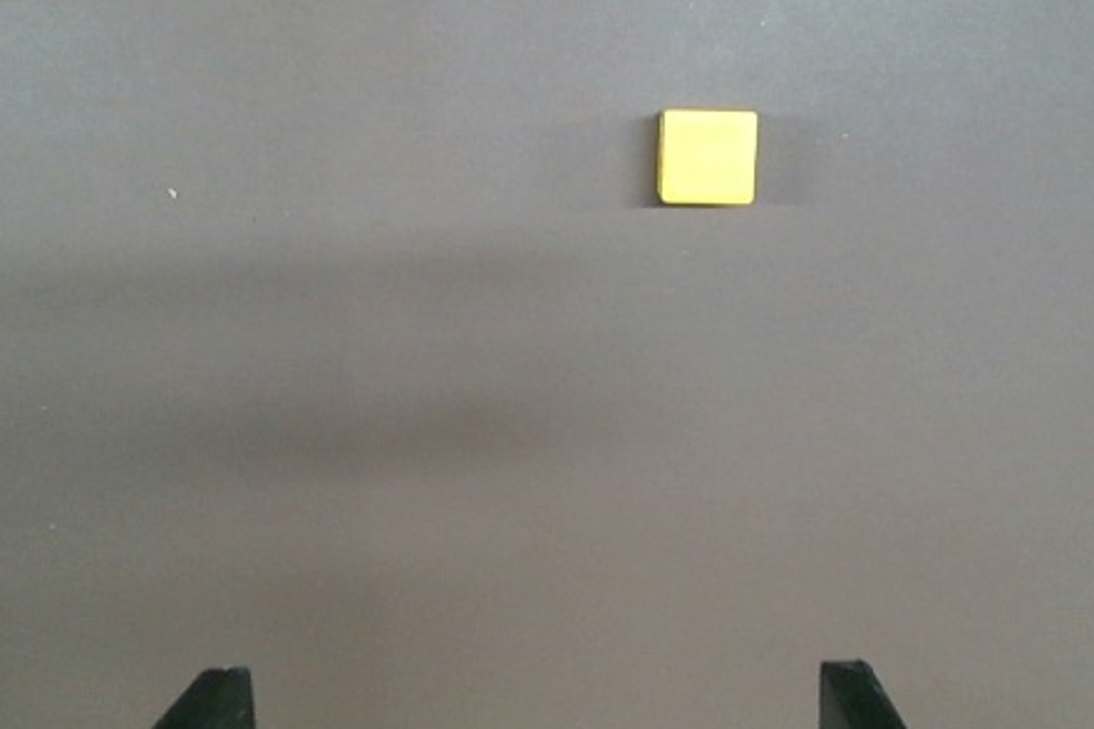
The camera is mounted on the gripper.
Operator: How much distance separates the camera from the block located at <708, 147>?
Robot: 54.1 cm
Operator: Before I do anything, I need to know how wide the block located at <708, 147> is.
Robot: 5.3 cm
